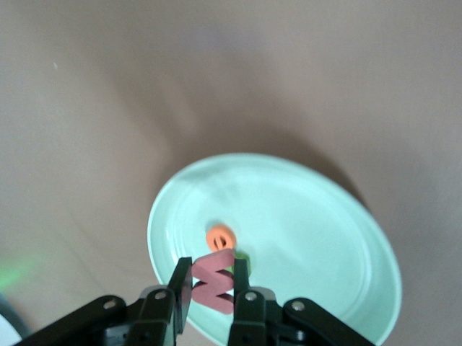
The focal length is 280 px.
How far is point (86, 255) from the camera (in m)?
0.333
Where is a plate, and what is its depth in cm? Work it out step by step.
Pixel: (315, 245)
Edge pixels: (155, 201), (398, 271)
Span in pixels = sqrt((398 - 155)^2 + (271 - 201)^2) = 253 px
Physical span: about 18.0 cm
Distance from the camera = focal length * physical span / span in pixels = 280 * 18.0 / 253 = 19.9 cm
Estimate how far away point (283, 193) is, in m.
0.201
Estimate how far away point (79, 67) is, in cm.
23.7
